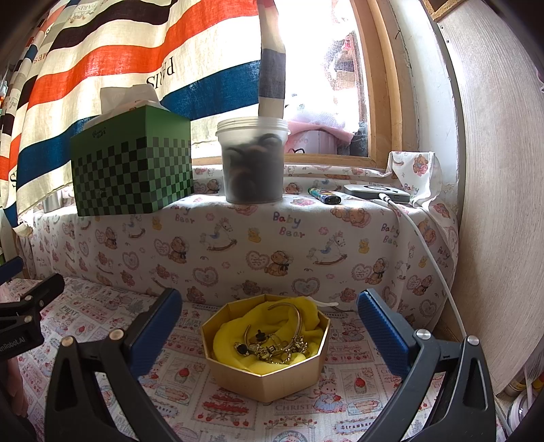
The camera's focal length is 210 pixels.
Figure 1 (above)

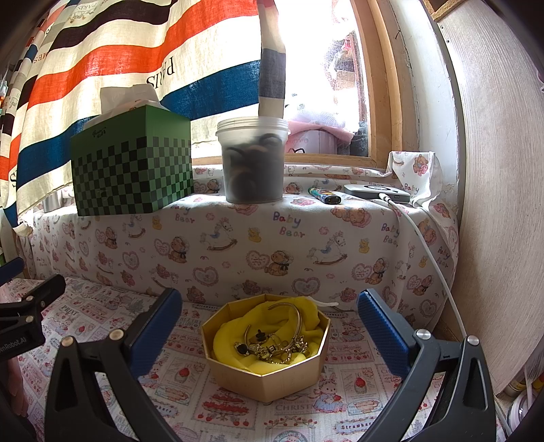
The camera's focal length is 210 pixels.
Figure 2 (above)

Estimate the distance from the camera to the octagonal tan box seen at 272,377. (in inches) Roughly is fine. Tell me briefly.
Roughly 5 inches from the viewpoint.

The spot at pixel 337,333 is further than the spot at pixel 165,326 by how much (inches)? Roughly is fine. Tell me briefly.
6 inches behind.

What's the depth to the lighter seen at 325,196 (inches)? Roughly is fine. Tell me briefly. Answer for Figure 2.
Around 10 inches.

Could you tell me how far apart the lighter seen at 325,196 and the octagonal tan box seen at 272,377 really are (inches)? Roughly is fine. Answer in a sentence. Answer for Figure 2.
I get 8 inches.

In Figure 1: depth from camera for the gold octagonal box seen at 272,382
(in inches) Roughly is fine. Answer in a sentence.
I'd estimate 5 inches.

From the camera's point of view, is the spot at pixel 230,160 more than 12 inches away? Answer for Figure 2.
no

